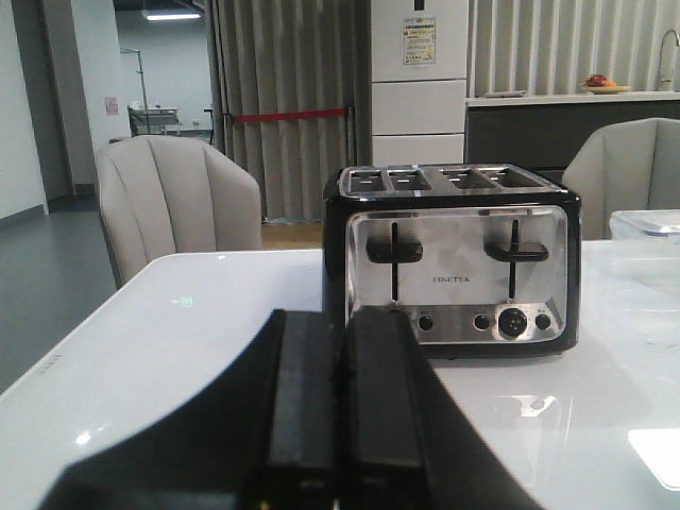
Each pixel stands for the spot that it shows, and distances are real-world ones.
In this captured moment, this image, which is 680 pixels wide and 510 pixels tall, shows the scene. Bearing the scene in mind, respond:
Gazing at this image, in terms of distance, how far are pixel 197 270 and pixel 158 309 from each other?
0.513 ft

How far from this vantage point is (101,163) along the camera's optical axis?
1417mm

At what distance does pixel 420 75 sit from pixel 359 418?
3435mm

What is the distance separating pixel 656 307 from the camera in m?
0.660

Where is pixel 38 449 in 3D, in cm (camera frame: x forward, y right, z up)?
(42.7, -24.6, -17.8)

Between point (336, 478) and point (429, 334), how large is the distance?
0.462 m

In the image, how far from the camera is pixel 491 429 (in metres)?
0.432

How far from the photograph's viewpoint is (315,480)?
7.1cm

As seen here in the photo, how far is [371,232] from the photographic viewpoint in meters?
0.505

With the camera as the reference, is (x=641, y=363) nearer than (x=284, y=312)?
No

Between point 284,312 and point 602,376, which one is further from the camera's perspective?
point 602,376

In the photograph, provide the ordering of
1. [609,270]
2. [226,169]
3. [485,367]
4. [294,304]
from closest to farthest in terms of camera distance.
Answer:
[485,367] → [294,304] → [609,270] → [226,169]

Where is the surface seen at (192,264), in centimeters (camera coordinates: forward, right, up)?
(88.5, -25.1, -5.5)

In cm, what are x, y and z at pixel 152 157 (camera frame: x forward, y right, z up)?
(154.2, -55.5, 21.7)

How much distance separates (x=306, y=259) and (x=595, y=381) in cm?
50.3

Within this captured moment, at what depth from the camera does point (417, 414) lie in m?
0.082

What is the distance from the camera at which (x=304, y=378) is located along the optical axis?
9.1 cm

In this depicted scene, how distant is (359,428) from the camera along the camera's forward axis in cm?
7.8

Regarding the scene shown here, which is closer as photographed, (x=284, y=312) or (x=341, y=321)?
(x=284, y=312)

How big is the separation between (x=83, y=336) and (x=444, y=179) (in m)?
0.470

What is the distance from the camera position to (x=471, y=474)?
0.069m

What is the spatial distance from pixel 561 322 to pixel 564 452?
14.7 centimetres

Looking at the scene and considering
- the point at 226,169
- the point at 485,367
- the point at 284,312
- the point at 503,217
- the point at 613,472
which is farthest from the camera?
the point at 226,169
